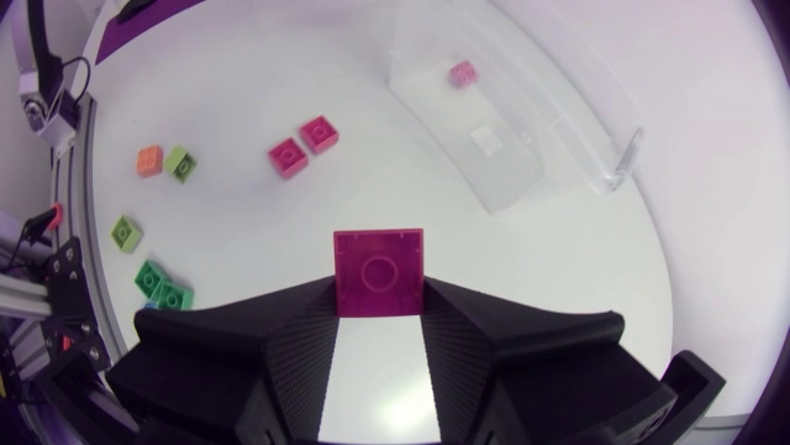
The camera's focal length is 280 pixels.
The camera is 11.0 in above the table.
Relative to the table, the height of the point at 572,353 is 9.6 in.
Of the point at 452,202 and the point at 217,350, the point at 452,202 is lower.
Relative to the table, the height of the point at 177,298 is 0.8 in.
